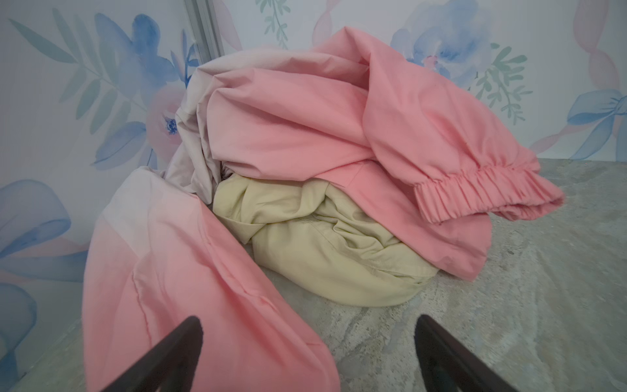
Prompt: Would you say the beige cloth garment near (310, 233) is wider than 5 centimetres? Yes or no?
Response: yes

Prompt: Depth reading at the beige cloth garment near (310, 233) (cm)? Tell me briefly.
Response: I'd say 21.0 centimetres.

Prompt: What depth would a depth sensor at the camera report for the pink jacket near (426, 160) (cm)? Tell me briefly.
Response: Somewhere near 15.7 centimetres.

